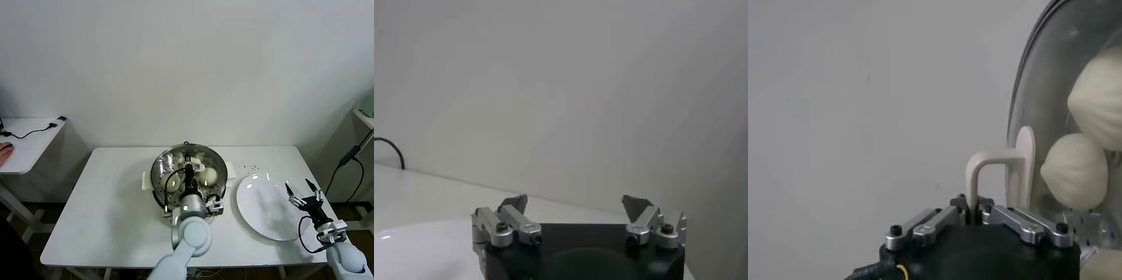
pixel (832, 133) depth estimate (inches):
21.0
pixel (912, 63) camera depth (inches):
19.6
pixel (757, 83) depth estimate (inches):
20.8
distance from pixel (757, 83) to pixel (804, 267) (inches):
16.1
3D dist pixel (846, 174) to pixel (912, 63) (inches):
10.6
